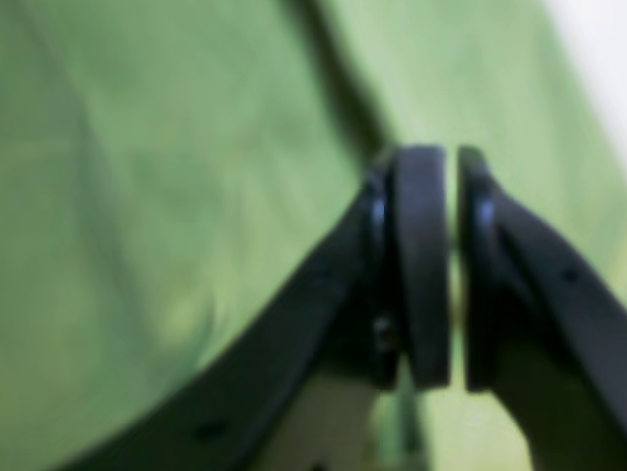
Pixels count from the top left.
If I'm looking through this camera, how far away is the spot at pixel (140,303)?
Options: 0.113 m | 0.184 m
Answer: 0.184 m
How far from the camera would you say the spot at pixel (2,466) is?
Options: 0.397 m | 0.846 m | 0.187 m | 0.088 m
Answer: 0.187 m
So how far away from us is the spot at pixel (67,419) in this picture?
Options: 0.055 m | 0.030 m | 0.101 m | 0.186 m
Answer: 0.186 m
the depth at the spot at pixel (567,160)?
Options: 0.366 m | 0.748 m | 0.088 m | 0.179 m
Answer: 0.179 m
